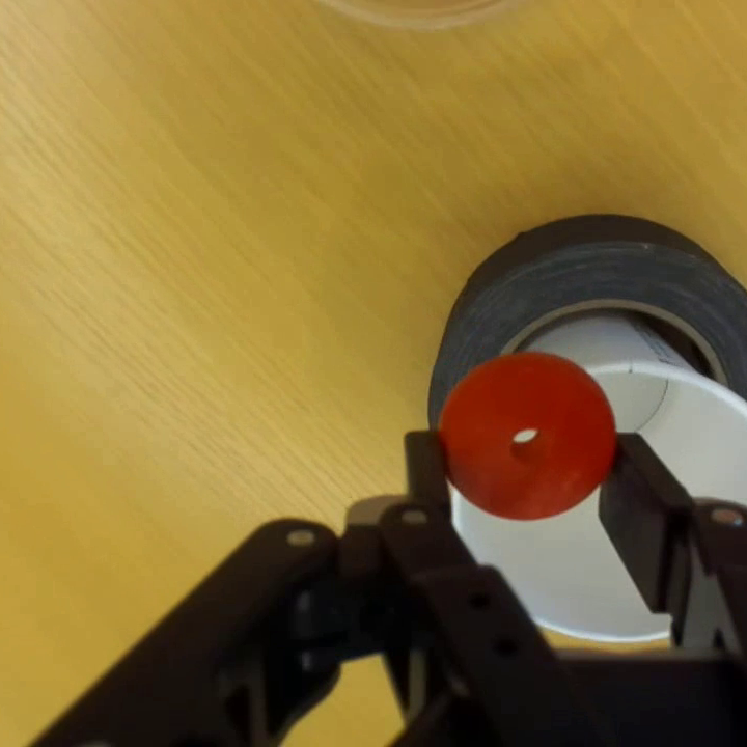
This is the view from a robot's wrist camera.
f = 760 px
- Should a centred tool travel away from or towards the left side of the frame to grab the reddish-orange disc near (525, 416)?
- away from
- If you cut the picture in two and binned the half without the white cup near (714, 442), which half, right or left, did you bin?
- left
- If both were the same real size, which would look bigger in the photo: the reddish-orange disc or the white cup?
- the reddish-orange disc
- Seen from the camera, does reaching the reddish-orange disc from its left put the hand between the white cup and the reddish-orange disc?
- no
- For which would a laser rangefinder at the camera measure a longer light flight time: the reddish-orange disc or the white cup?
- the white cup
